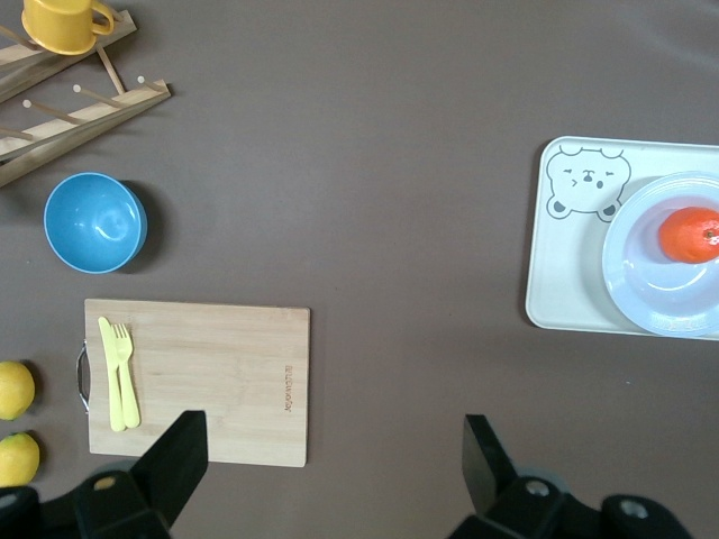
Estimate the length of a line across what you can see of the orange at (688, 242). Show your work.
Actual size ≈ 7.0 cm
Edge pixels: (688, 208), (688, 262)
Size in pixels = 262 − 208 = 54 px
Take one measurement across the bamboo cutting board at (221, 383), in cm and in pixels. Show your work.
Actual size ≈ 32.4 cm
Edge pixels: (91, 377), (306, 387)
Size in pixels = √((306 − 91)² + (387 − 377)²) = 215 px
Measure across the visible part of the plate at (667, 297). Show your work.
Actual size ≈ 21.6 cm
Edge pixels: (660, 179), (660, 334)
Size in pixels = 334 − 179 = 155 px
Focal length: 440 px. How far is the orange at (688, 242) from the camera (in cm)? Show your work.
Distance from the camera = focal length × actual size / size in pixels = 440 × 7.0 / 54 = 57.0 cm
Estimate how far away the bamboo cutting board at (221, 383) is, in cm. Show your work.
Distance from the camera = focal length × actual size / size in pixels = 440 × 32.4 / 215 = 66.3 cm
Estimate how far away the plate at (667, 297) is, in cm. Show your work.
Distance from the camera = focal length × actual size / size in pixels = 440 × 21.6 / 155 = 61.3 cm
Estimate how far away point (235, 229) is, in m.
0.623
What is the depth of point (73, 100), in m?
0.613
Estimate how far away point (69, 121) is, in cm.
56.8
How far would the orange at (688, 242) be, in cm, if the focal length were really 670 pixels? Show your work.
Distance from the camera = focal length × actual size / size in pixels = 670 × 7.0 / 54 = 86.9 cm
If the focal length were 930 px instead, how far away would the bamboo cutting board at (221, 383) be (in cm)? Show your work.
Distance from the camera = focal length × actual size / size in pixels = 930 × 32.4 / 215 = 140.1 cm
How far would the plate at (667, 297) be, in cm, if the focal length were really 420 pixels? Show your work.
Distance from the camera = focal length × actual size / size in pixels = 420 × 21.6 / 155 = 58.5 cm
